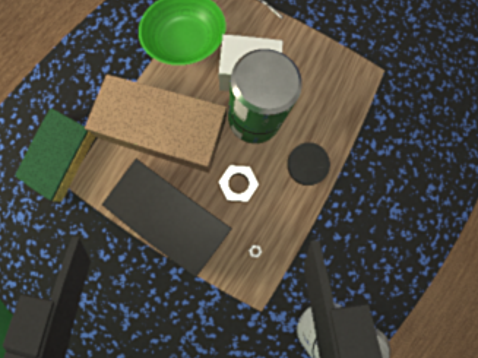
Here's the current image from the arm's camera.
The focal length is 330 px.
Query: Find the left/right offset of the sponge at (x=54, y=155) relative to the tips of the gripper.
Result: left 19.1 centimetres
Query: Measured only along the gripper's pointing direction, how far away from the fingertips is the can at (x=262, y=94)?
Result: 18.8 centimetres
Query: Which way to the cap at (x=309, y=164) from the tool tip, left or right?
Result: right
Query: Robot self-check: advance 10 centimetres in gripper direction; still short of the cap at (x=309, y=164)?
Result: yes
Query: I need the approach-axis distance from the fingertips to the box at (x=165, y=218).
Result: 15.3 centimetres
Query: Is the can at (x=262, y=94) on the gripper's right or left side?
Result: right
